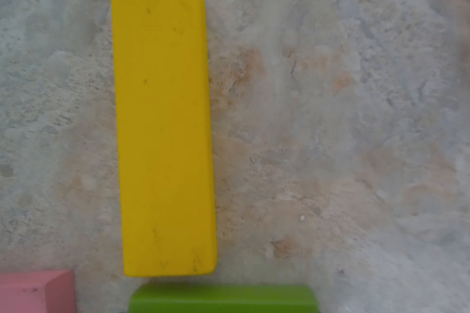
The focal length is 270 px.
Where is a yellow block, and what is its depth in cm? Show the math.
Location: (159, 19)
Opposite edges: (117, 126), (209, 121)
Span in the image = √((209 - 117)² + (126 - 121)²) = 92 px
Physical span ≈ 2.9 cm
Depth = focal length · physical span / span in the image = 270 · 2.9 / 92 = 8.5 cm
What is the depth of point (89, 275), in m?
0.10
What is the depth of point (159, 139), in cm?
8.3
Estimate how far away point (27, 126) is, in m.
0.10
